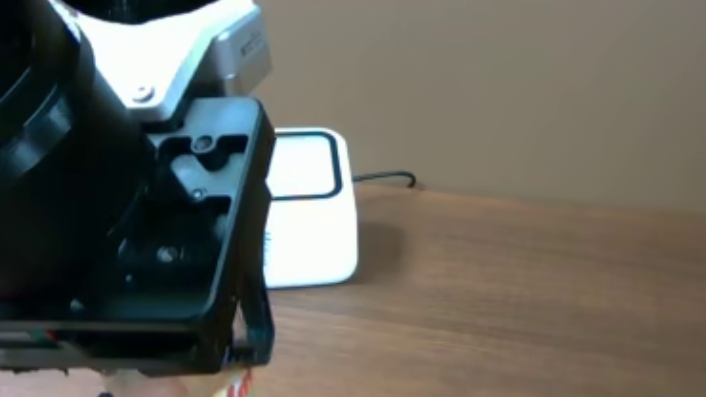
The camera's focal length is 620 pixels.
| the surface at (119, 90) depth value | 0.168 m |
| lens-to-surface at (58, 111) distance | 0.126 m |
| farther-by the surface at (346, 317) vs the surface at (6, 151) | 0.325 m |
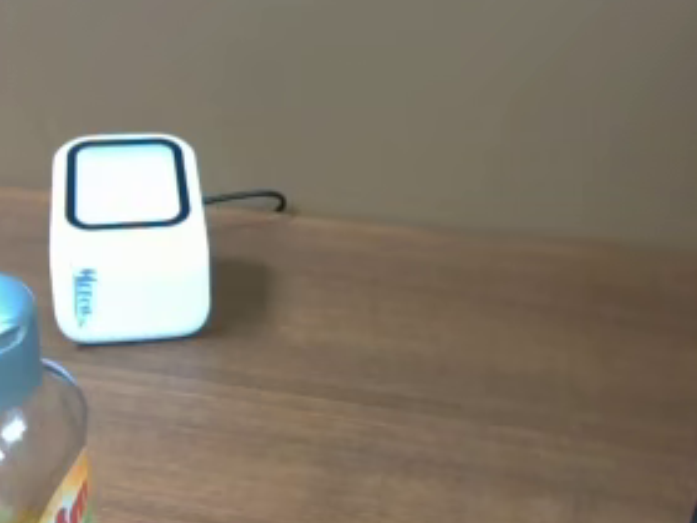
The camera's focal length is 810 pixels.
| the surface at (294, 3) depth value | 0.570 m |
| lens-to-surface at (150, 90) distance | 0.612 m |
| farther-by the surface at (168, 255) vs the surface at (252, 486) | 0.082 m |
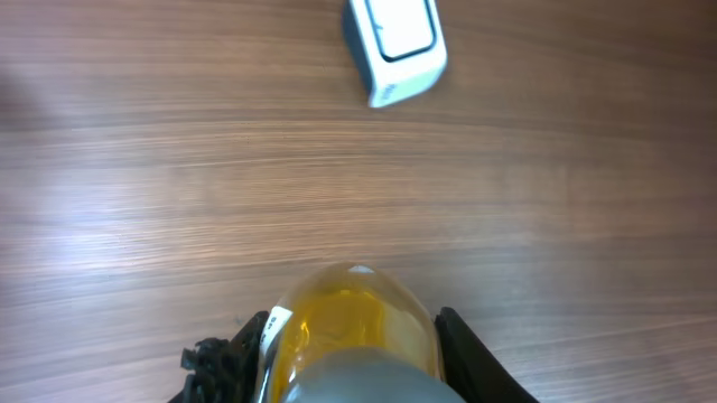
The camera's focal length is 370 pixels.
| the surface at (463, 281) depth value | 0.424 m |
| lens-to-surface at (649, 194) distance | 0.510 m |
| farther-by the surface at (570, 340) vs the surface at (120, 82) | 0.083 m |
